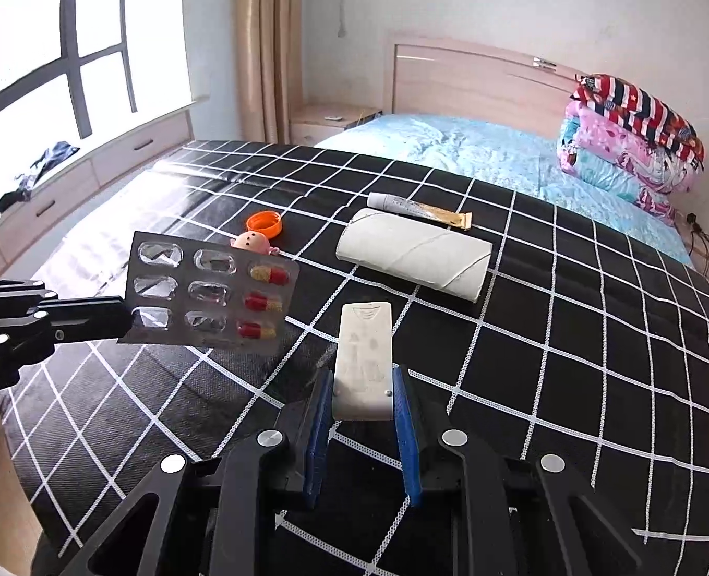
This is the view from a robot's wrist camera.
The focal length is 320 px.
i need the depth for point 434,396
Somewhere near 15.9 centimeters.
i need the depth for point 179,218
Somewhere near 30.0 centimeters.
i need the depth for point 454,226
Somewhere near 25.9 centimeters.
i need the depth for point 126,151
Somewhere near 108.0 centimeters.
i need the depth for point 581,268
Somewhere near 22.1 centimeters.
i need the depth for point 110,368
Somewhere near 17.3 centimeters.
